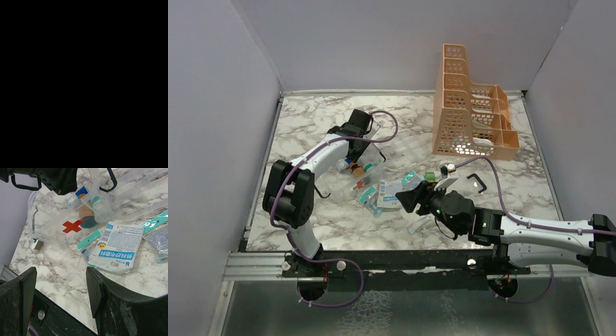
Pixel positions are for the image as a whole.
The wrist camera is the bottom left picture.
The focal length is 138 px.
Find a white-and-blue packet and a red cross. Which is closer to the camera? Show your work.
White-and-blue packet: pixel (117, 246), depth ≈ 29.7 cm
Red cross: pixel (72, 226), depth ≈ 33.8 cm
Comparison: 29.7 < 33.8
Closer to the camera: white-and-blue packet
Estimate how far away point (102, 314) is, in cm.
8.8
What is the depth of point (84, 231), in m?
0.37
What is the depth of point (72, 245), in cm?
41.9
